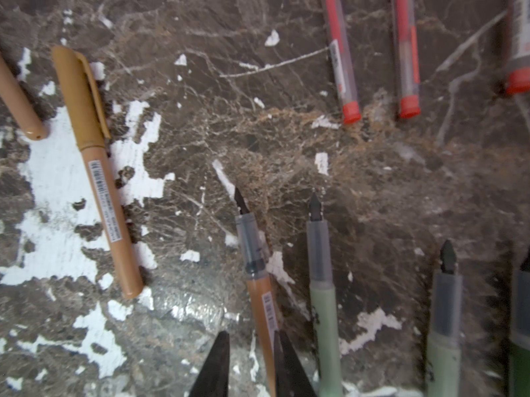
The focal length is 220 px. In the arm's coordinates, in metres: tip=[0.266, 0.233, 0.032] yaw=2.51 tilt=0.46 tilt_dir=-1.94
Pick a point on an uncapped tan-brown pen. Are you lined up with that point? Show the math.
Uncapped tan-brown pen: at (261, 303)
Going straight down, the gripper lands at: (254, 307)
Offset right in the image ≈ 0.003 m
Offset up in the image ≈ 0.002 m
Image right, in the arm's axes = (cos(yaw), sin(yaw)) = (cos(2.51), sin(2.51)) = (-0.807, 0.590)
Image up, in the arm's axes = (-sin(yaw), cos(yaw)) = (-0.590, -0.807)
Move = offset right * image right + offset up * image up = 0.003 * (-0.807, 0.590) + 0.002 * (-0.590, -0.807) = (-0.004, 0.000) m
New position = tip + move = (0.266, 0.233) + (-0.004, 0.000) = (0.262, 0.233) m
Distance to move = sqrt((-0.004)^2 + 0.000^2) = 0.004 m
Lined up (within 0.02 m)? 0.004 < 0.02, so yes
